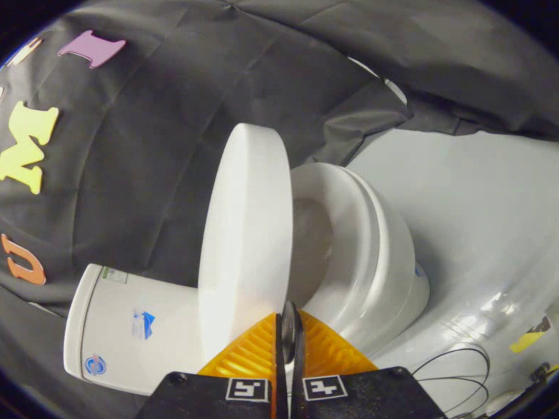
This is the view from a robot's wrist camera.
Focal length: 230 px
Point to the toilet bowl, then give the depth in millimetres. <375, 263>, 215 mm
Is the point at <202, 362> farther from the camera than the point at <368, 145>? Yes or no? No
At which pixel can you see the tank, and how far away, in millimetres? <129, 327>, 352 mm
